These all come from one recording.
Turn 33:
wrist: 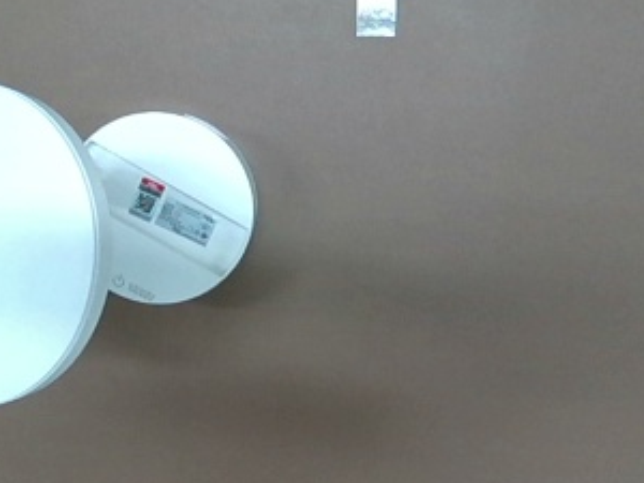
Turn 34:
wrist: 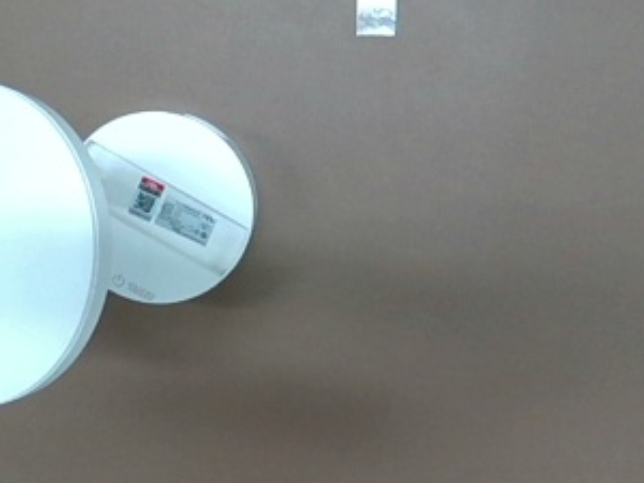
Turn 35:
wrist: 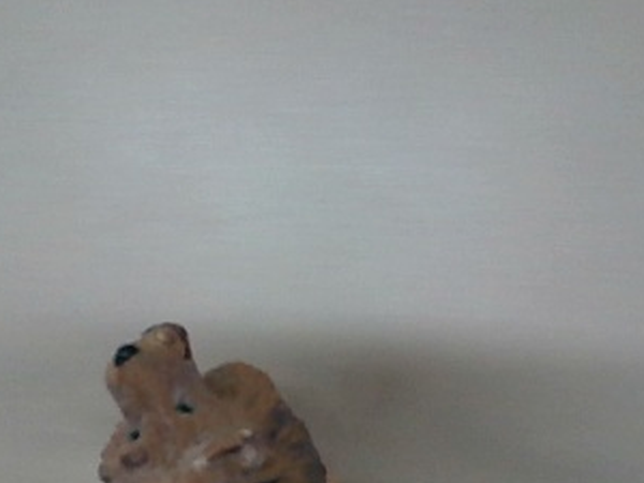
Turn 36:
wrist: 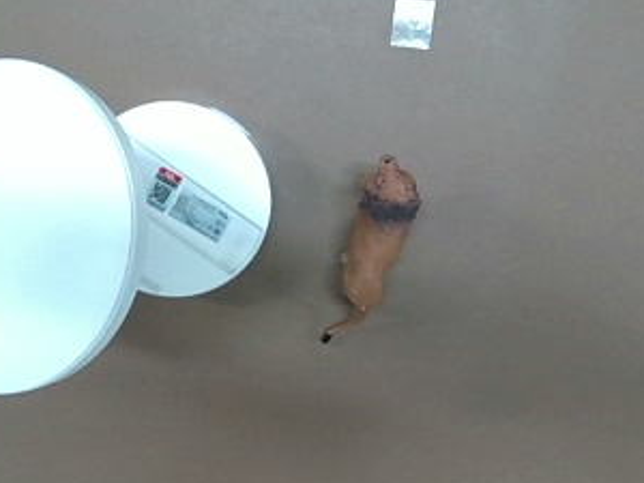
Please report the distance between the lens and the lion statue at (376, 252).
Somewhere near 47.9 centimetres.
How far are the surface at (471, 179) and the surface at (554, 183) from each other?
Just about 5.3 centimetres.
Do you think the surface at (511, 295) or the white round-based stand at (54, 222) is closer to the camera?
It looks like the white round-based stand at (54, 222) is nearer.
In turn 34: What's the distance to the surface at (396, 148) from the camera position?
Somewhere near 53.2 centimetres.
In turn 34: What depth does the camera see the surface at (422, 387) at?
Somewhere near 55.7 centimetres.
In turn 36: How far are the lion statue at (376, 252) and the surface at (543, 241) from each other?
My estimate is 12.5 centimetres.
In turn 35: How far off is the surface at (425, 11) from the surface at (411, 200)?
approx 5.3 centimetres
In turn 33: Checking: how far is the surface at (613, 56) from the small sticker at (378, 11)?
14.8 centimetres
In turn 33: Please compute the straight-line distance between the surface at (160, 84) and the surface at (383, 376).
They're about 23.9 centimetres apart.
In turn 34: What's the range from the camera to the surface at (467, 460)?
It's roughly 56.5 centimetres from the lens.
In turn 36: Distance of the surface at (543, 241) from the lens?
About 53.8 centimetres.
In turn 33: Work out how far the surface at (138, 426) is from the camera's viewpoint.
The depth is 55.8 centimetres.
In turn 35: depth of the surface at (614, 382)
23.2 centimetres or so.
